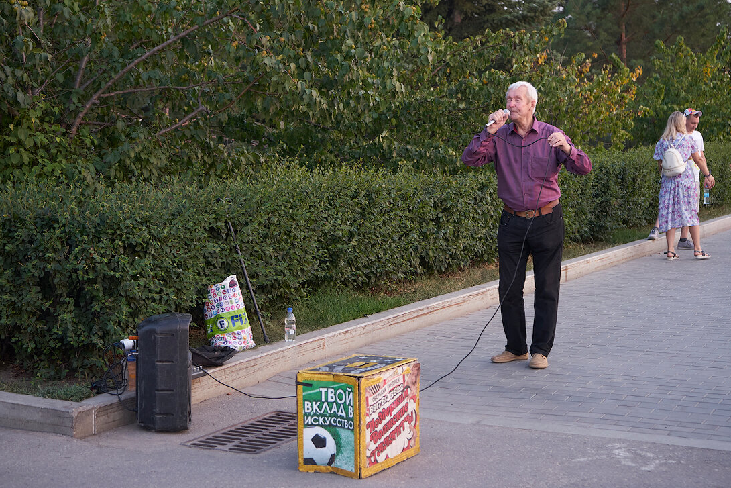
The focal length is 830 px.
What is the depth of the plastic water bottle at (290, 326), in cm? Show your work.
Opposite edges: (290, 307), (290, 342)
Actual size ~ 27.4 cm
Apparent size = 342 - 307 = 35 px
Depth = focal length * actual size / apparent size = 830 * 27.4 / 35 = 649.8 cm
